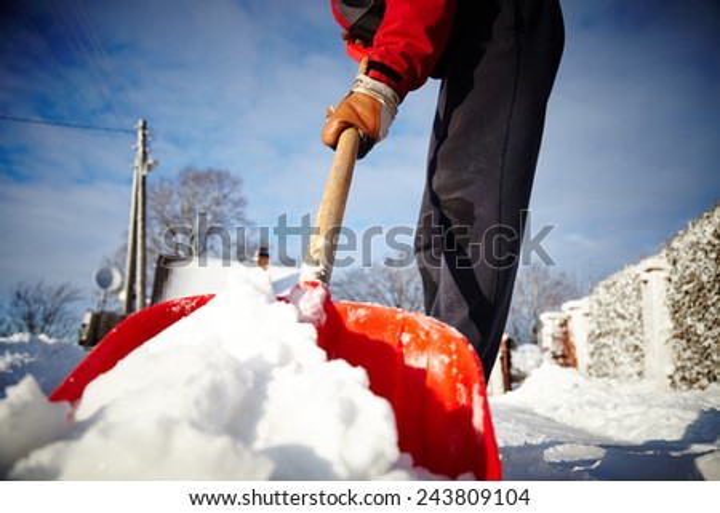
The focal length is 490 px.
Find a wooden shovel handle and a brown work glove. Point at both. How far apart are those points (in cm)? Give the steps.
Wooden shovel handle: pixel (333, 208), depth ~ 73.9 cm
Brown work glove: pixel (362, 114), depth ~ 80.9 cm
Gap across the image ~ 16.8 cm
Depth gap = 80.9 - 73.9 = 7.0 cm
Total distance = sqrt(gap across the image**2 + depth gap**2) = sqrt(16.8**2 + 7.0**2) = 18.2 cm
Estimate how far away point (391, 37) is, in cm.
85.2
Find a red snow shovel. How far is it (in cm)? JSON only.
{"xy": [364, 341], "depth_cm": 68.1}
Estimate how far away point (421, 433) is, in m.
0.618
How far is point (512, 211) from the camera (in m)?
0.861
